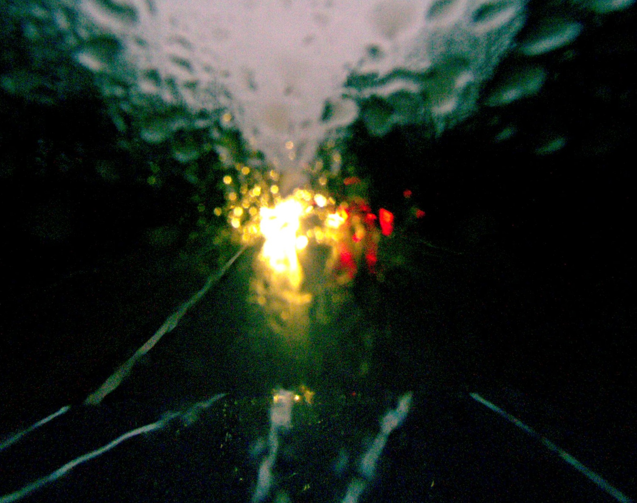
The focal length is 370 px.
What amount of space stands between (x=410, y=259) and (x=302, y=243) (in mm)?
6080

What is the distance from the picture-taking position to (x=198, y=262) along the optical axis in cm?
1164

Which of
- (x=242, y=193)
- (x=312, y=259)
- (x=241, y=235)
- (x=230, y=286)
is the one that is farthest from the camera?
(x=242, y=193)

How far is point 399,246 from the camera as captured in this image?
1403 centimetres

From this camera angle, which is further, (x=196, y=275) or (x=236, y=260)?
(x=236, y=260)

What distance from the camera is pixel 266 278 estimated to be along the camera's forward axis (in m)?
8.38

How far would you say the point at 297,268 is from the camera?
9720 mm

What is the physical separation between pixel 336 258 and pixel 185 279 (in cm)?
448

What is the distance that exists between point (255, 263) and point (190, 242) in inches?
356

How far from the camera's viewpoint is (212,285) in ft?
25.5

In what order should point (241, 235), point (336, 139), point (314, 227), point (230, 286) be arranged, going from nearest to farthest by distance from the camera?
point (230, 286)
point (241, 235)
point (314, 227)
point (336, 139)

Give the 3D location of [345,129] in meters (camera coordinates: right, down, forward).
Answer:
(5.22, -23.20, 69.10)

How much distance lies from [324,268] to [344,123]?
219 feet

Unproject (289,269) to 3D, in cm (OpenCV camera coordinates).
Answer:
(-74, 46, 957)

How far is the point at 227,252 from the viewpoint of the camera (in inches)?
537

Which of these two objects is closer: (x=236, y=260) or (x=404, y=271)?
(x=404, y=271)

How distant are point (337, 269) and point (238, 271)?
249 cm

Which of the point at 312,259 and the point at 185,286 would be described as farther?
the point at 312,259

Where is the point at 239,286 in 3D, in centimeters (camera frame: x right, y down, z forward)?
(-164, 72, 770)

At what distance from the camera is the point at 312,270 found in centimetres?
946

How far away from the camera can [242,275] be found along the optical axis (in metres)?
8.86

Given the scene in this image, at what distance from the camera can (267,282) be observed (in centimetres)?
786

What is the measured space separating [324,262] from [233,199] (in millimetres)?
58278
